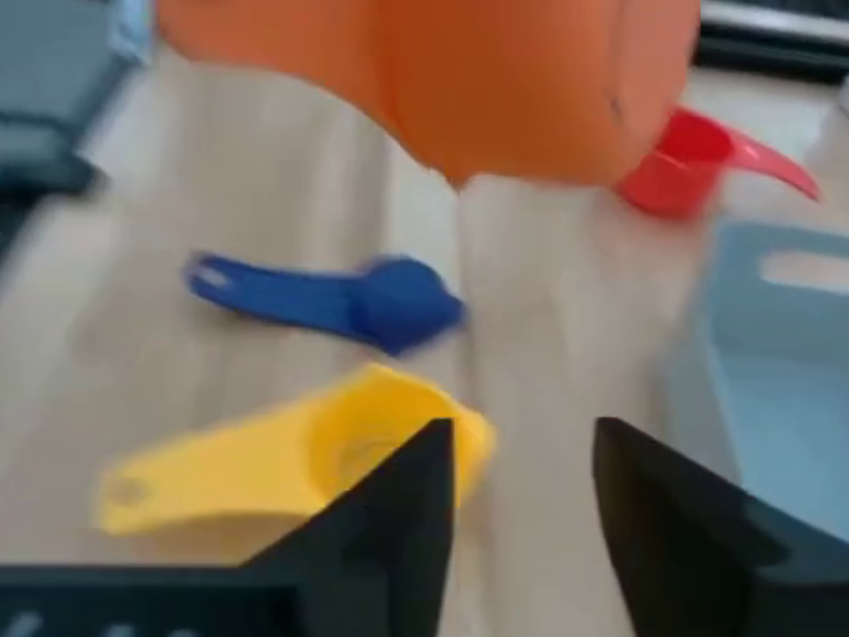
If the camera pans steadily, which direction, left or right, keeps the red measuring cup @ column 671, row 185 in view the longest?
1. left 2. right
2.
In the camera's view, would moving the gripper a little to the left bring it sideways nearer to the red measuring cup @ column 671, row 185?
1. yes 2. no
2.
